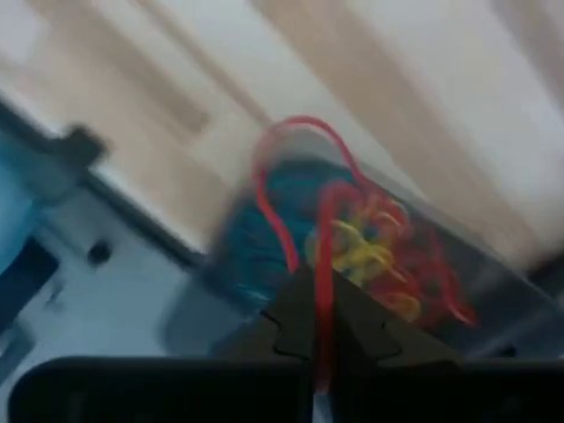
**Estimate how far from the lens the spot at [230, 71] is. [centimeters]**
21.9 cm.

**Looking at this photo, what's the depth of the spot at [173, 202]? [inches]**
10.1 in.

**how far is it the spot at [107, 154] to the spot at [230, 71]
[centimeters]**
9.5 cm.

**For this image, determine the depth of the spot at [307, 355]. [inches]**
2.4 in.

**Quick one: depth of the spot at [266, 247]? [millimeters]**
268 mm.

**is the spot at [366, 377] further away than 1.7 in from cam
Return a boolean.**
True

